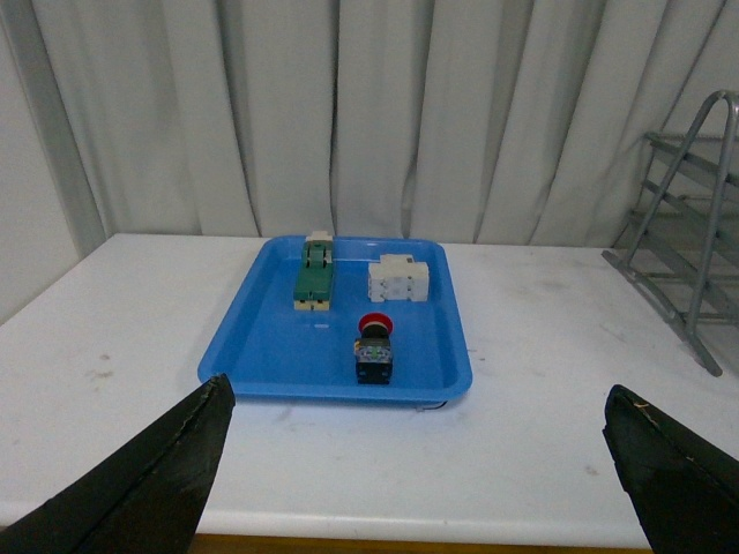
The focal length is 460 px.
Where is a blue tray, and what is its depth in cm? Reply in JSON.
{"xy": [277, 345], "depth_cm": 52.0}
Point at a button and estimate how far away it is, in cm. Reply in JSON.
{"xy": [374, 343], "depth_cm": 47.0}
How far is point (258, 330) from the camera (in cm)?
54.3
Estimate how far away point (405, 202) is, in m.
0.723
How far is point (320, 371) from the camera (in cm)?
48.4
